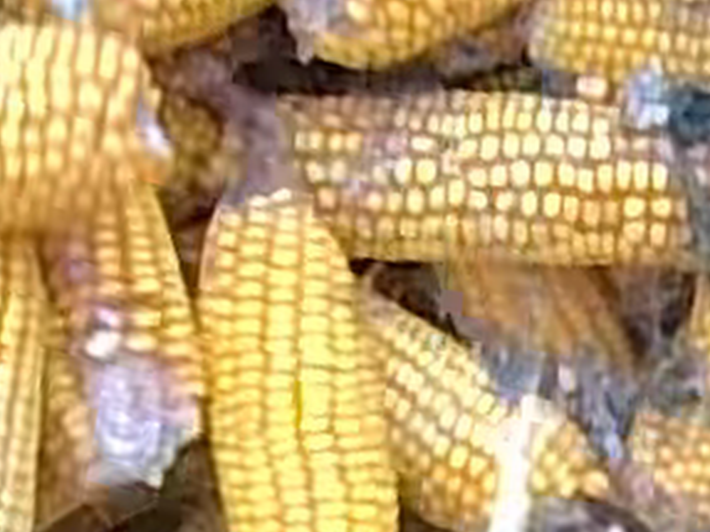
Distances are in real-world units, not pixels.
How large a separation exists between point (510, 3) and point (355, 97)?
65mm

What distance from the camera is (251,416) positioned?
531 mm

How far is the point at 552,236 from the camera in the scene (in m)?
0.548

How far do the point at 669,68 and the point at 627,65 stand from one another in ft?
0.043

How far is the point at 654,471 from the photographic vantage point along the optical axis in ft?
1.871

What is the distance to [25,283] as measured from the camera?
0.503 m

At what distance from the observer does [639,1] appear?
1.780 ft

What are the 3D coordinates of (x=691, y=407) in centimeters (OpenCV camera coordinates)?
(10.8, 4.5, 57.0)

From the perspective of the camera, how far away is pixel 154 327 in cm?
52.6

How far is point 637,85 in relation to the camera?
0.541m

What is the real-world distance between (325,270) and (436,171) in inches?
1.89

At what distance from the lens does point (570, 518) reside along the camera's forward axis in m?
0.583

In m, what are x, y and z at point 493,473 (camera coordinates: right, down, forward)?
(0.044, 0.066, 0.572)

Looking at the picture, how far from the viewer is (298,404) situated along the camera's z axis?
0.528 meters

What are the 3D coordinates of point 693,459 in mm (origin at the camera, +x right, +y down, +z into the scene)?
(108, 62, 568)
